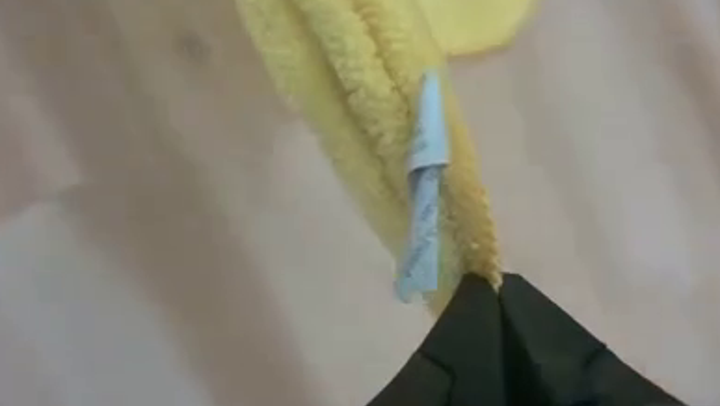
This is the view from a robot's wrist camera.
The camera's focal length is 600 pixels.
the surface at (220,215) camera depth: 9.6 in
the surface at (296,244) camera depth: 9.9 in
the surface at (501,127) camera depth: 10.5 in
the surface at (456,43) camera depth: 10.2 in
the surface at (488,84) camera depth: 10.4 in
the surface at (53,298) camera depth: 9.2 in
